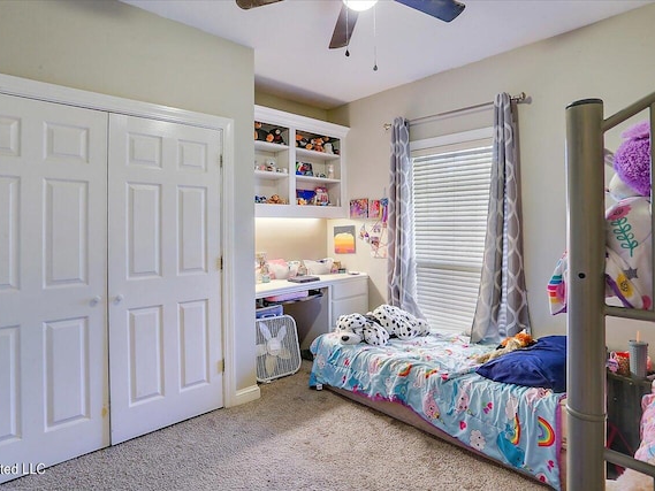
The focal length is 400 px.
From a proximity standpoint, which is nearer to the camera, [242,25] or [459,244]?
[242,25]

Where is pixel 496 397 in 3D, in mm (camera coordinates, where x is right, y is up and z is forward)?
(923, -831, 2206)

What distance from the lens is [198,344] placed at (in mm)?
2731

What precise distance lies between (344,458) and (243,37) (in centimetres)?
284

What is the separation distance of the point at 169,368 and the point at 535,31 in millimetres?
3430

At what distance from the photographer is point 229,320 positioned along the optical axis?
288cm

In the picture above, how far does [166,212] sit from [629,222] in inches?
94.8

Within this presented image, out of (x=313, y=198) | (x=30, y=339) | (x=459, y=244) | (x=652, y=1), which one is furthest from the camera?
(x=313, y=198)

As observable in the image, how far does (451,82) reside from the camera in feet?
11.5

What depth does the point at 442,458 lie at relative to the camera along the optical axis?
2263 mm

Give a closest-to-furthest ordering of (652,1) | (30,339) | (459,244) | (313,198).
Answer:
1. (30,339)
2. (652,1)
3. (459,244)
4. (313,198)

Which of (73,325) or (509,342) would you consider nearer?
(73,325)

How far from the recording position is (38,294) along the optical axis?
2081 millimetres

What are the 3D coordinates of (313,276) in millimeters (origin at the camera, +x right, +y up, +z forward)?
(-141, -312, 3980)

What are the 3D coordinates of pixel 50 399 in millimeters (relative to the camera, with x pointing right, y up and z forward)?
(-1514, -842, 2118)

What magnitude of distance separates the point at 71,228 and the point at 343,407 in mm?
2132

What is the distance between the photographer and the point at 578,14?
2625mm

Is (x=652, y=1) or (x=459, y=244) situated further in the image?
(x=459, y=244)

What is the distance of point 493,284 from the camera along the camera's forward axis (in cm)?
316

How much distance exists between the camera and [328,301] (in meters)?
3.83

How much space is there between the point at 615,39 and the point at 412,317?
8.01ft

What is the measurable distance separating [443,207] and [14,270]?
317 cm

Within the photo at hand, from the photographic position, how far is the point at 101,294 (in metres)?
2.31
